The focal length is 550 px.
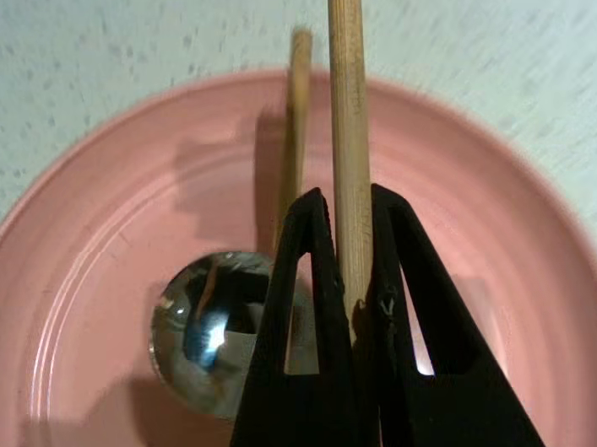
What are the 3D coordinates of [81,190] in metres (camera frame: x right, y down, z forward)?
(-0.071, -0.011, 0.179)

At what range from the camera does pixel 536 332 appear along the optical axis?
0.17m

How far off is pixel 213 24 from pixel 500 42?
114mm

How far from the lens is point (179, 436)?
169 mm

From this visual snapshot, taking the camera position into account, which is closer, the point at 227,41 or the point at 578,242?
the point at 578,242

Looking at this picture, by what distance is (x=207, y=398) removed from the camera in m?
0.15

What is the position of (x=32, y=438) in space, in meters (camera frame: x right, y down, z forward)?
(-0.080, 0.065, 0.161)

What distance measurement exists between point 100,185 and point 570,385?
161mm

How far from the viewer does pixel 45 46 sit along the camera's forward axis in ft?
0.74

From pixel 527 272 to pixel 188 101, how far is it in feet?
0.40

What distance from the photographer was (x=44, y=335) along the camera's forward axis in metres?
0.17

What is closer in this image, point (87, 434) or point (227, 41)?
point (87, 434)

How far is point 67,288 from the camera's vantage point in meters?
0.18

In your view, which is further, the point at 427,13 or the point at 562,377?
the point at 427,13

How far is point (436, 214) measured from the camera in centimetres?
18.2

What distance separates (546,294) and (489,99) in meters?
0.08

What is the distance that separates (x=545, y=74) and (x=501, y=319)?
0.324 ft

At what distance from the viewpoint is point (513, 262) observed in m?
0.18

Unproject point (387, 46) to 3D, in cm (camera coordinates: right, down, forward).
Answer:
(3.4, -6.8, 21.2)

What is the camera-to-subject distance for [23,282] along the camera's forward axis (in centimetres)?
17.0

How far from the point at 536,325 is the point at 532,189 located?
0.140ft
